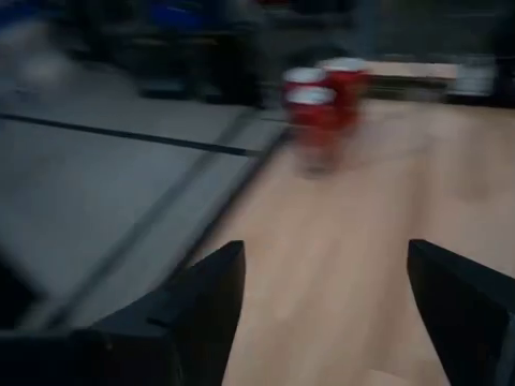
is the red soda can seen at (x=311, y=100) over 3.3cm wide
A: Yes
B: No
A: Yes
How long is the red soda can seen at (x=311, y=100) please?
A: 6.0cm
B: 12.7cm
C: 26.7cm
D: 2.8cm
B: 12.7cm
How far is the red soda can seen at (x=311, y=100) from where the picture was taken?
A: 50.7cm
B: 26.6cm
A: 50.7cm
